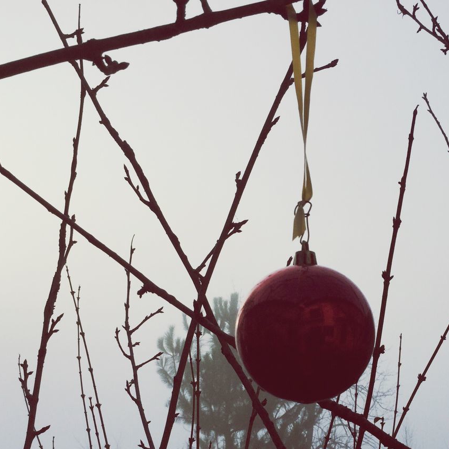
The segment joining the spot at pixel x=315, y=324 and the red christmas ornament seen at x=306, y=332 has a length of 5mm.
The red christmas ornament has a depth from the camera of 305mm.
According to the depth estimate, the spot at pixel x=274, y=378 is 313mm from the camera.
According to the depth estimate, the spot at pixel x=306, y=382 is 309mm from the camera.
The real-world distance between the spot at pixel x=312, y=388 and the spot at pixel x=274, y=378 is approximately 16mm.
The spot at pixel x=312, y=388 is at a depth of 311mm.
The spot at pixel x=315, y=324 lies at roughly 305mm from the camera.
